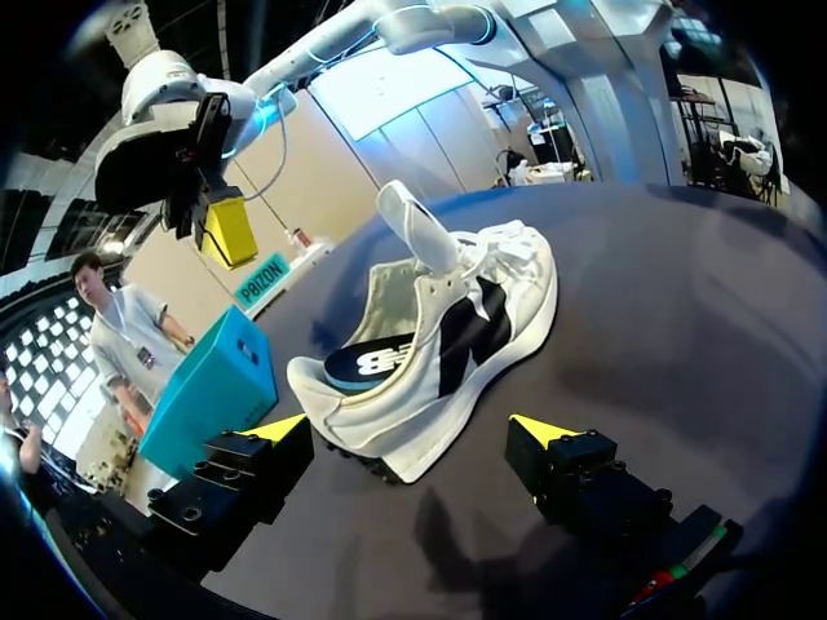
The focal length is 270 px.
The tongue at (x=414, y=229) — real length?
7.6 cm.
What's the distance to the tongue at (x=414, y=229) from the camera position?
16.0 cm.
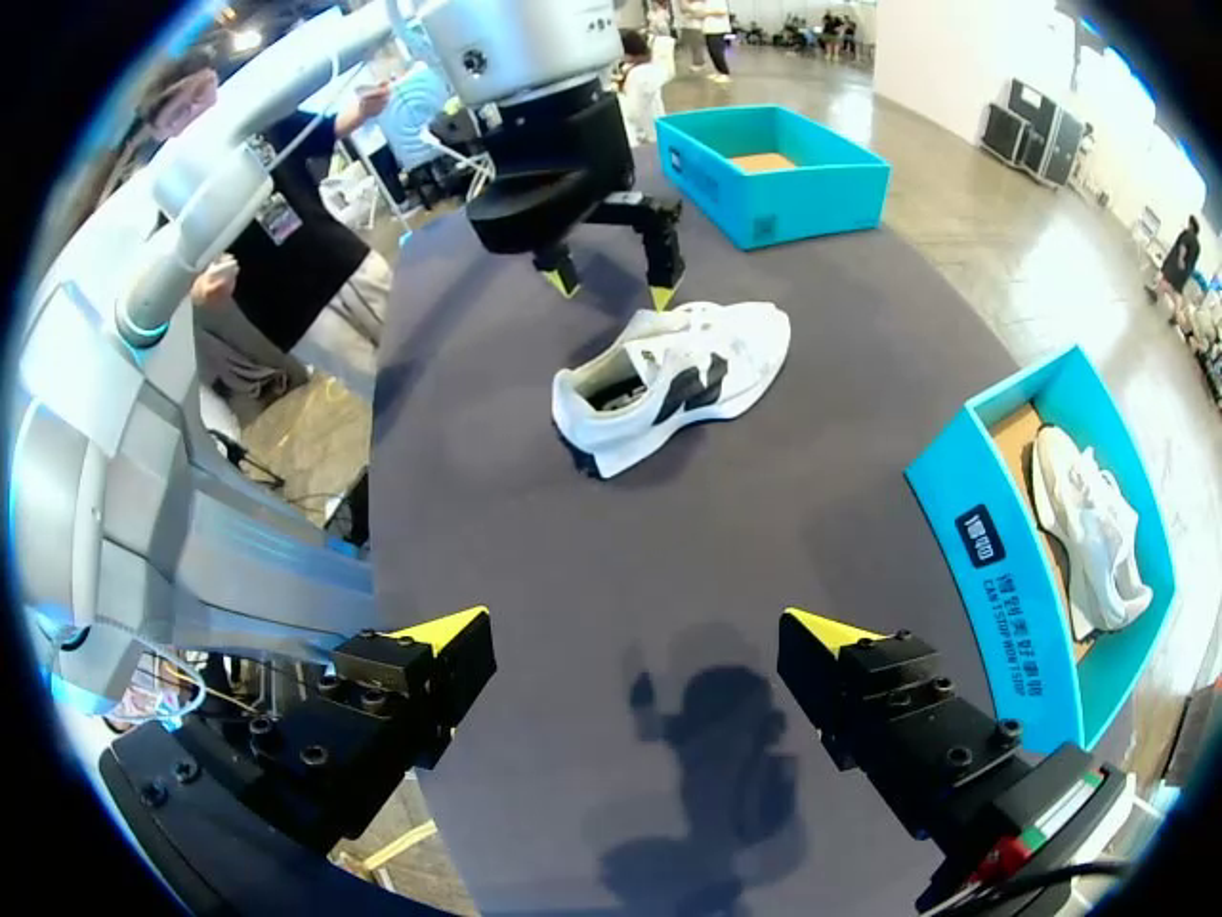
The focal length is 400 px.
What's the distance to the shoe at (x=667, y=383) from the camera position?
36.7 cm.
